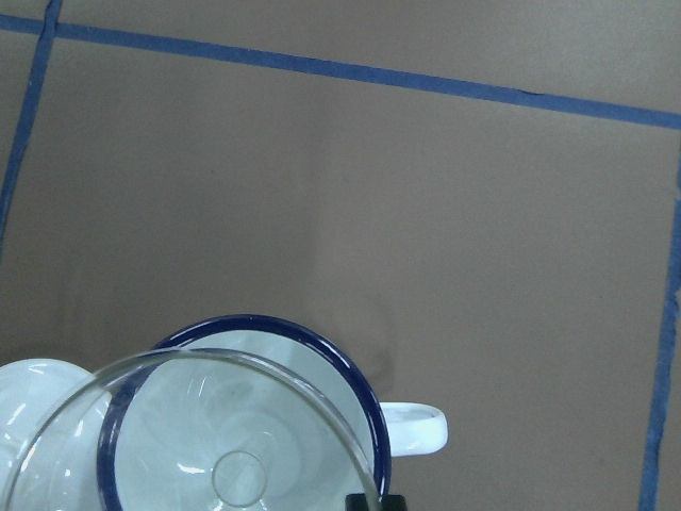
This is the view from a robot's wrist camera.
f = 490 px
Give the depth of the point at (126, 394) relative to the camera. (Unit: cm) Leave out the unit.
19.8

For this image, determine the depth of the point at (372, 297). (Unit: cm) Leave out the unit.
28.9

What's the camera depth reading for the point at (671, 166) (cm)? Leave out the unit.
29.2

